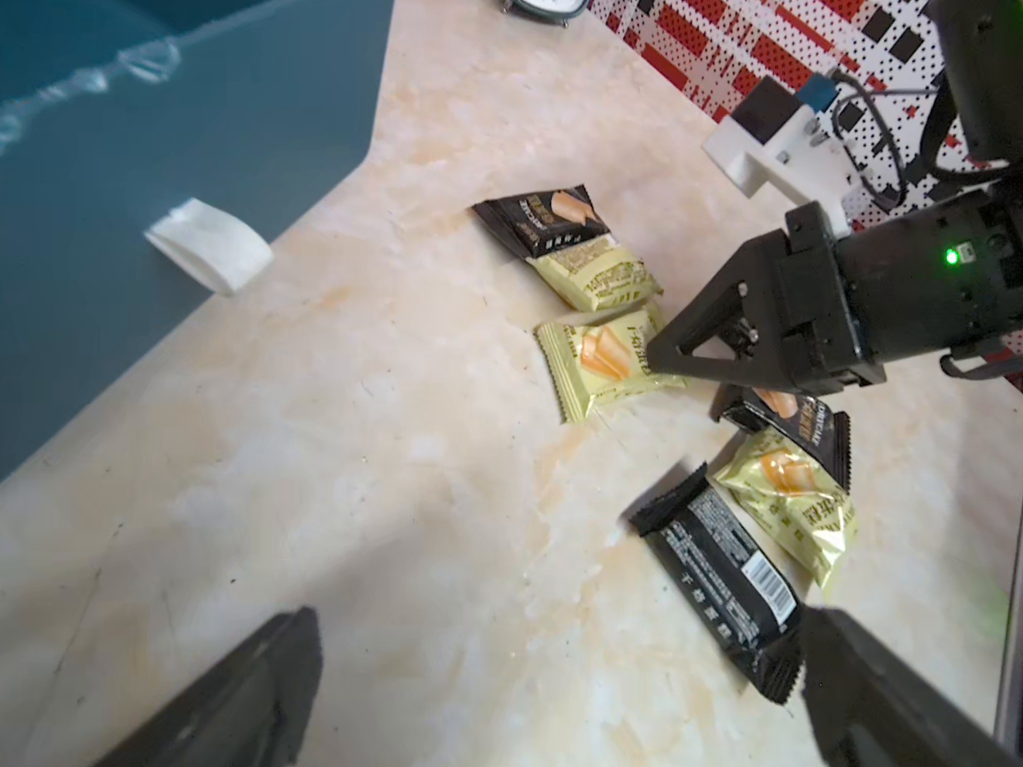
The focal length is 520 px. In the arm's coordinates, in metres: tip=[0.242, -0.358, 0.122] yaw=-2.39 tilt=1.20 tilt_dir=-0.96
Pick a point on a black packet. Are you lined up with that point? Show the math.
Black packet: pixel (736, 588)
Where the gripper would land if it went straight down: (437, 722)
Gap right in the picture ≈ 0.122 m
Gap up in the picture ≈ 0.049 m
Picture right, in the arm's axes = (cos(yaw), sin(yaw)) = (cos(-2.39), sin(-2.39)) = (-0.731, -0.683)
Picture up, in the arm's axes = (-sin(yaw), cos(yaw)) = (0.683, -0.731)
Move = gap right * picture right + gap up * picture up = 0.122 * (-0.731, -0.683) + 0.049 * (0.683, -0.731) = (-0.056, -0.119) m
Target = tip + move = (0.242, -0.358) + (-0.056, -0.119) = (0.186, -0.477) m
Distance to move = sqrt((-0.056)^2 + (-0.119)^2) = 0.132 m
Lined up (within 0.02 m)? 0.132 >= 0.02, so no
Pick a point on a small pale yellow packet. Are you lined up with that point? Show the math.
Small pale yellow packet: pixel (777, 481)
Where the gripper would land if it went straight down: (437, 722)
Gap right in the picture ≈ 0.152 m
Gap up in the picture ≈ 0.097 m
Picture right, in the arm's axes = (cos(yaw), sin(yaw)) = (cos(-2.39), sin(-2.39)) = (-0.731, -0.683)
Picture up, in the arm's axes = (-sin(yaw), cos(yaw)) = (0.683, -0.731)
Move = gap right * picture right + gap up * picture up = 0.152 * (-0.731, -0.683) + 0.097 * (0.683, -0.731) = (-0.045, -0.175) m
Target = tip + move = (0.242, -0.358) + (-0.045, -0.175) = (0.197, -0.533) m
Distance to move = sqrt((-0.045)^2 + (-0.175)^2) = 0.181 m
Lined up (within 0.02 m)? 0.181 >= 0.02, so no
